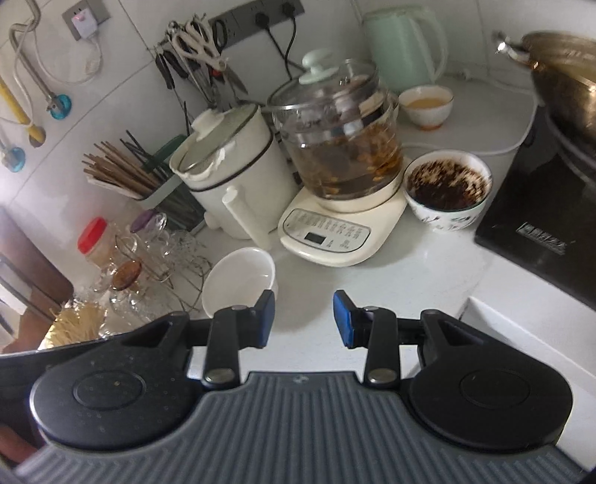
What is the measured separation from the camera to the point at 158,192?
1.559 ft

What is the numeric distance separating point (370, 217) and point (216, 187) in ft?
0.728

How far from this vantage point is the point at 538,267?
0.777ft

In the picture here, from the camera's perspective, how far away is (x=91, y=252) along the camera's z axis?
0.444 metres

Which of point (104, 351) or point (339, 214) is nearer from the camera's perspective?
point (104, 351)

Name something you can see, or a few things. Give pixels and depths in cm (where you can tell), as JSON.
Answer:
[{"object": "black cooktop", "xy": [540, 231]}, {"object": "chopstick holder", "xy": [176, 201], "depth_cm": 51.2}, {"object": "mint kettle", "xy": [404, 45], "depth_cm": 46.4}, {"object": "patterned bowl", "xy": [447, 194], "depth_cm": 35.7}]

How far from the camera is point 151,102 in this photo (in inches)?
19.15

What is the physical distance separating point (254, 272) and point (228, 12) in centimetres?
58.9

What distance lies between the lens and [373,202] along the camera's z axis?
36.3 cm

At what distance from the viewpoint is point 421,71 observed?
494 mm

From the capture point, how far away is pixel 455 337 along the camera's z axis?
73mm

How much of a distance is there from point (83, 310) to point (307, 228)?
449 mm

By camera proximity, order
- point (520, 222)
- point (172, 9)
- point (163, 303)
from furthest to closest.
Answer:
point (172, 9), point (163, 303), point (520, 222)

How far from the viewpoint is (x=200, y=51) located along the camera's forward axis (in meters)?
0.399

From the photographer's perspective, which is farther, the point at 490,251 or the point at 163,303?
the point at 163,303

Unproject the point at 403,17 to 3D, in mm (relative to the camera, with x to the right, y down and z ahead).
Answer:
(210, -440, 415)

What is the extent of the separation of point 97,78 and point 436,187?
2.204 feet

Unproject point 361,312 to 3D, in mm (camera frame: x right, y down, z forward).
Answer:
(22, 31, 98)
